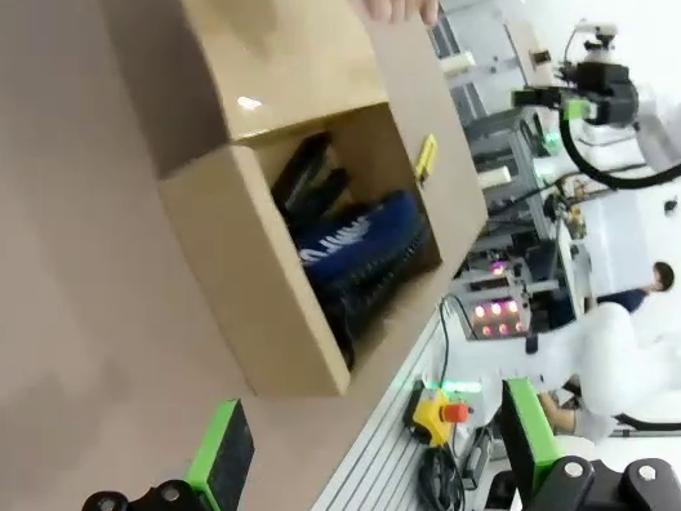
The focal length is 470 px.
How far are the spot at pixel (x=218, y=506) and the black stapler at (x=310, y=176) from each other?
14.4 in.
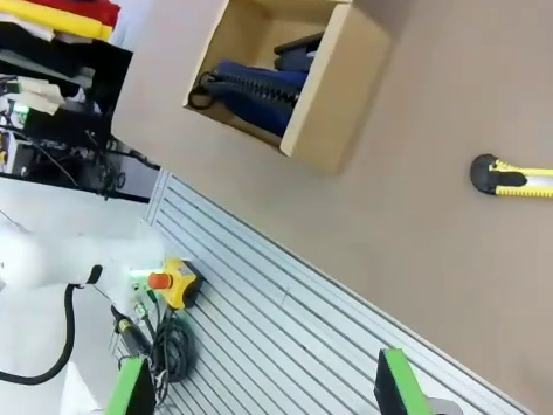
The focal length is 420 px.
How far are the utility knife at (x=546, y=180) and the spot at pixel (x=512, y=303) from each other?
4.5 in.
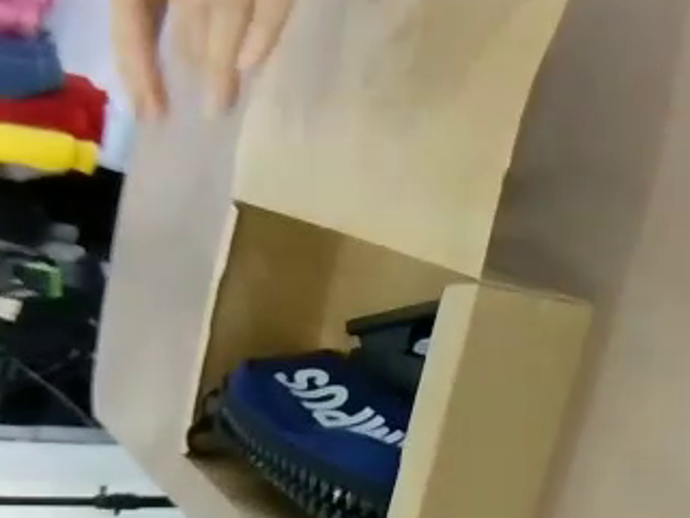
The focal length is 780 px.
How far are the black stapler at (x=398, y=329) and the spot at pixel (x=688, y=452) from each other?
7.3 in.
